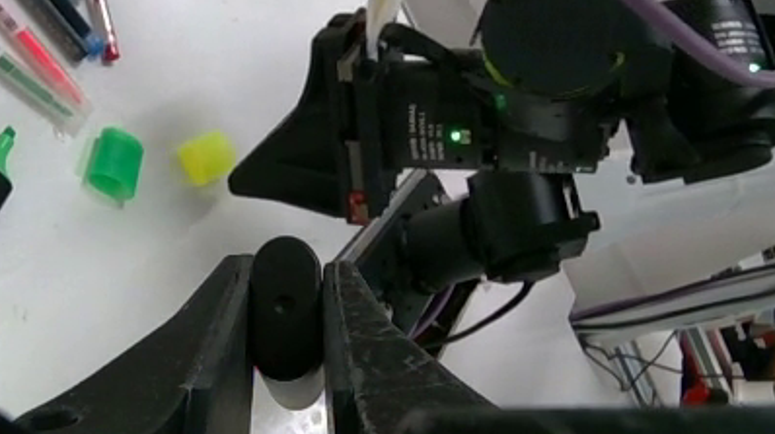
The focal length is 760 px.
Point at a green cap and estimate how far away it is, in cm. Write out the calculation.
Pixel: (111, 174)
Edge pixels: (107, 196), (123, 132)
Apparent span = sqrt((123 - 107)^2 + (196 - 132)^2) = 66 px
Physical span: about 3.5 cm
Distance = focal length * physical span / apparent span = 760 * 3.5 / 66 = 40.3 cm
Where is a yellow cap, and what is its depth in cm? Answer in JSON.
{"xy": [207, 158], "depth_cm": 46.3}
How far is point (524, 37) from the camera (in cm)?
29.6
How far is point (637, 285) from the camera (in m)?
0.88
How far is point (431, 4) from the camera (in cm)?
85.0
